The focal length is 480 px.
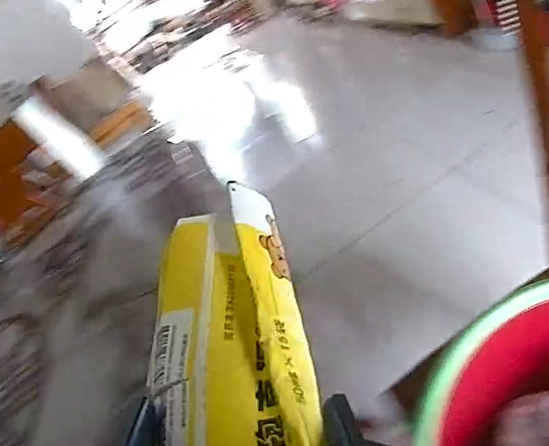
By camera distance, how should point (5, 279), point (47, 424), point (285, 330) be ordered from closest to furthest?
point (285, 330) → point (47, 424) → point (5, 279)

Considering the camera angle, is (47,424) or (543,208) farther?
(543,208)

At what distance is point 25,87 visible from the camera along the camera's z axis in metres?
3.279

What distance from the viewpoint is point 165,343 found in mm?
121

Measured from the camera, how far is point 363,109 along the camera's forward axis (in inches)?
84.99

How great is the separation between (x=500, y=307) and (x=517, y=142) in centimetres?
136.9

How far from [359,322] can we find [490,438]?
90.6cm

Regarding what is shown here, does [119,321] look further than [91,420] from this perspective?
Yes

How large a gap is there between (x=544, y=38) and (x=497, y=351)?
36.9cm

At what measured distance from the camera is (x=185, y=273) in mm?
134

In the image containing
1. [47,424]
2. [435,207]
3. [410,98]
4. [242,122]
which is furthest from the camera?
[242,122]

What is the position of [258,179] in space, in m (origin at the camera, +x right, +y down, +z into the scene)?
(-0.072, -0.197, 2.161)

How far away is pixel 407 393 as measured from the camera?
50.3cm

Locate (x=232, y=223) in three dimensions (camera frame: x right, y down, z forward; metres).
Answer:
(-0.012, 0.000, 0.134)

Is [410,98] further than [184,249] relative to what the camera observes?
Yes

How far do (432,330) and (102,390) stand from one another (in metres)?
0.935

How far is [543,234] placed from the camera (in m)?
1.137

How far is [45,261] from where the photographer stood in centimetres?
64.7

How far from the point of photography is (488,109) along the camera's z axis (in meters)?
1.661

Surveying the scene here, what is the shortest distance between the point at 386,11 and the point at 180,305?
2897mm

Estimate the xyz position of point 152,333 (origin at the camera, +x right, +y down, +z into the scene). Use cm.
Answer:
(-10.1, 9.0, 37.4)

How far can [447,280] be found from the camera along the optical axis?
1.198 m

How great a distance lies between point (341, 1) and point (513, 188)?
87.40 inches
